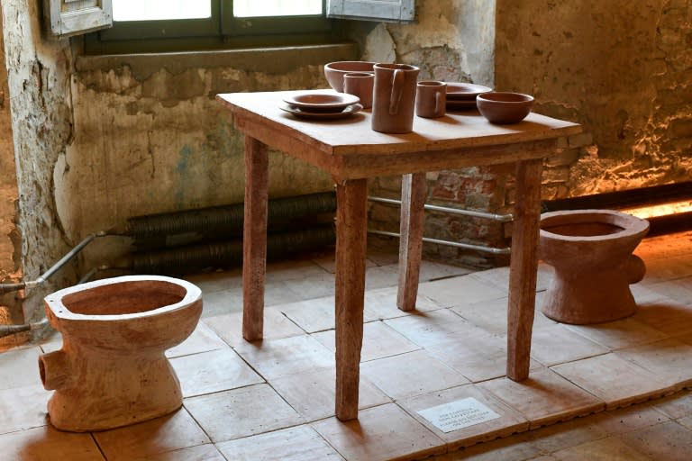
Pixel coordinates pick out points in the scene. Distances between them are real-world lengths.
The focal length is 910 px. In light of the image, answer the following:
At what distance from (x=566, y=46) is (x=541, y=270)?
116 centimetres

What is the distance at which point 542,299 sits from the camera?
4.20m

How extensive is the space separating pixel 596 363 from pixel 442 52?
6.22 feet

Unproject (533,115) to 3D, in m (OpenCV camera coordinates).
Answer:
(0.71, -0.43, 3.43)

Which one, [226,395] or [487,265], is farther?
[487,265]

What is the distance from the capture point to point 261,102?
3480 millimetres

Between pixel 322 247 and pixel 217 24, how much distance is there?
1.40 metres

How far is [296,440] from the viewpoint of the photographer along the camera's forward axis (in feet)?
9.92

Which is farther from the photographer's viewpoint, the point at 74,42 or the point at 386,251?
the point at 386,251

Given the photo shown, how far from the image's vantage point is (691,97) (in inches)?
201

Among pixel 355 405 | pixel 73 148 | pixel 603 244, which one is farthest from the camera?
pixel 73 148

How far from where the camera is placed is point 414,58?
16.0ft

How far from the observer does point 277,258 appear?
5.23 m

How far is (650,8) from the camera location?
4812mm

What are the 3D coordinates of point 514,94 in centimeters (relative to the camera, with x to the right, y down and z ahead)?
(62, -50, 335)

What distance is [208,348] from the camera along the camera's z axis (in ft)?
12.1

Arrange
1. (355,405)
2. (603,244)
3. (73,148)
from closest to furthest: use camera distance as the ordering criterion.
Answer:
(355,405), (603,244), (73,148)

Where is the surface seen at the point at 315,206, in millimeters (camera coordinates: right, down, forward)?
(-171, -135, 5141)

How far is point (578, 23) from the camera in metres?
4.64

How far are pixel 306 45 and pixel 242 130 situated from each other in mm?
1693

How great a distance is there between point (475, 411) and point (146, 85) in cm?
250

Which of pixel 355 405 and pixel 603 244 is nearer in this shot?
pixel 355 405

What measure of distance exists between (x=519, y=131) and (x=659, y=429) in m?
1.17
